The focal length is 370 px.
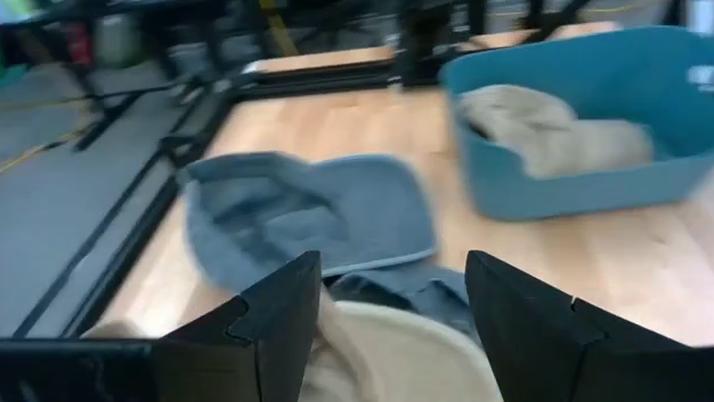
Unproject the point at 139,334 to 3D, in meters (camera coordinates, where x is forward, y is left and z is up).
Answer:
(0.380, 0.225, -0.138)

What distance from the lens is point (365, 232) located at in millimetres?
436

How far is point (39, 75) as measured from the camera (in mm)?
4035

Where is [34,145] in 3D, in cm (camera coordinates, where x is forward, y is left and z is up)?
(288.9, 250.9, 43.0)

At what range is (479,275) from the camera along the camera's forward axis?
95mm

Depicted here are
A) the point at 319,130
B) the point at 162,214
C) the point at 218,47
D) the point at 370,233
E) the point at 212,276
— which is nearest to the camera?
the point at 212,276

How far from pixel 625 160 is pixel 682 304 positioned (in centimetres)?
15.6

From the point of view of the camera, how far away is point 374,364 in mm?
283

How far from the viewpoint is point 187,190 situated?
40.2cm

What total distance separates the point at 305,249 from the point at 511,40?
0.556 meters

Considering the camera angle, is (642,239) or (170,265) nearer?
(642,239)

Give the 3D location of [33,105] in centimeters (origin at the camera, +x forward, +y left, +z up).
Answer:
(349.2, 304.0, 89.5)

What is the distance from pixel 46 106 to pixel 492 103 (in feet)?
14.179

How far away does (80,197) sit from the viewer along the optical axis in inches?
89.03

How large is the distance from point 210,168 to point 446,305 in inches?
12.05

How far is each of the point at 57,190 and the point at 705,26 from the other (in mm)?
3049

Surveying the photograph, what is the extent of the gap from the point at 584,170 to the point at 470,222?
13.0cm

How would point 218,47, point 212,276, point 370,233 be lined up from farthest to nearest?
point 218,47, point 370,233, point 212,276

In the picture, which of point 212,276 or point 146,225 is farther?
point 146,225

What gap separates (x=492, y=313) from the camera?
8.8 centimetres

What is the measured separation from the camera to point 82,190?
2320 mm

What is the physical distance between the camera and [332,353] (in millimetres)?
295

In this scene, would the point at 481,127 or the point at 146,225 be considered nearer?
the point at 481,127
